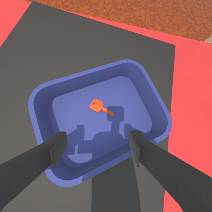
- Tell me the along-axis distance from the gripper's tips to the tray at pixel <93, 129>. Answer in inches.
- 2.5 in
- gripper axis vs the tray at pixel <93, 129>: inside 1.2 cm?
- no
